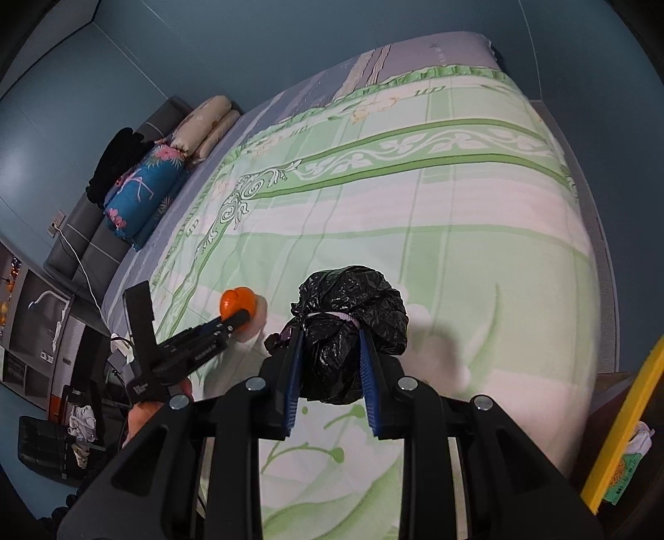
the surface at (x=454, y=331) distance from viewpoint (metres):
0.178
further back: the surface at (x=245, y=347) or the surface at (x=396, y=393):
surface at (x=245, y=347)
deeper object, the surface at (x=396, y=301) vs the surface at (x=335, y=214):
surface at (x=335, y=214)
